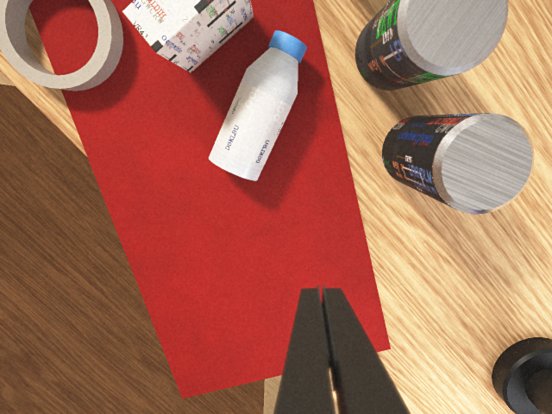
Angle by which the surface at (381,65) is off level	90°
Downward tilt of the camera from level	77°
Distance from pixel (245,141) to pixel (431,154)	14.2 centimeters
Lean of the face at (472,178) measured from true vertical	90°
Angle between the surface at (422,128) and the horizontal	90°
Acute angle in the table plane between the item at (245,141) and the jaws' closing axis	63°
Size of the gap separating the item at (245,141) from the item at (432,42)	4.5 centimeters
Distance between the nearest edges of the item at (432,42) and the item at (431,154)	2.7 centimeters
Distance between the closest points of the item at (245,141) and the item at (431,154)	9.4 centimeters
